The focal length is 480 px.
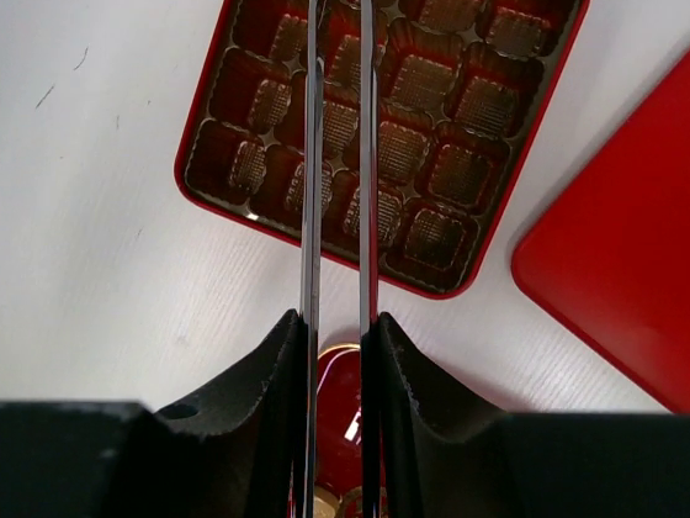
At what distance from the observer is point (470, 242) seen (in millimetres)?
267

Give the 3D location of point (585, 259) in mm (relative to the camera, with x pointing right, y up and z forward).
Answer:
(144, 0, 286)

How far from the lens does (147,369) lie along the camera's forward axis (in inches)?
14.16

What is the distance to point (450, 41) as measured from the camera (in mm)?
257

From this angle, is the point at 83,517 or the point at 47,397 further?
the point at 47,397

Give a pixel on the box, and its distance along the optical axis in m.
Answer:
(494, 104), 0.287 m

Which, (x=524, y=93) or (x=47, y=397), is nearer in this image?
(x=524, y=93)

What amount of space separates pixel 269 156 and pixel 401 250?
3.93 inches

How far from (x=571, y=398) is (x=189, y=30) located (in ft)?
1.144

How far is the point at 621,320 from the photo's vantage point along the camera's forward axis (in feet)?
0.934

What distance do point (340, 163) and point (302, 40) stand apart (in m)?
0.084

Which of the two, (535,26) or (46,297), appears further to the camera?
(46,297)

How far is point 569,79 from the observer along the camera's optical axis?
0.282 metres

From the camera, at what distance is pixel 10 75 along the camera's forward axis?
36.3 cm

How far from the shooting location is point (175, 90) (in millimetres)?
335

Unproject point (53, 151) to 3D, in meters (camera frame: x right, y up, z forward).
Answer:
(-0.218, 0.081, 0.361)

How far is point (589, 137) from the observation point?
283 millimetres

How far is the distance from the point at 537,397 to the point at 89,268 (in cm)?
33.0
